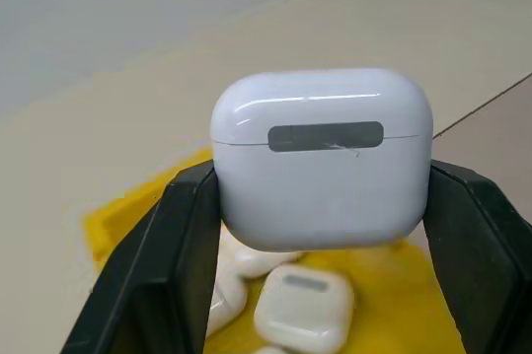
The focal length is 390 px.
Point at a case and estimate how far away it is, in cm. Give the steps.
Pixel: (322, 156)
Edge pixels: (214, 165), (430, 153)
Size in pixels = √((430 - 214)² + (165 - 153)²) = 216 px
Actual size ≈ 4.8 cm
Distance from the camera = focal length × actual size / size in pixels = 390 × 4.8 / 216 = 8.7 cm
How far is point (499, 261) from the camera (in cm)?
6.4
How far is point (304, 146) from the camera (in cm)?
8.4
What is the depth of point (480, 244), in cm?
6.8
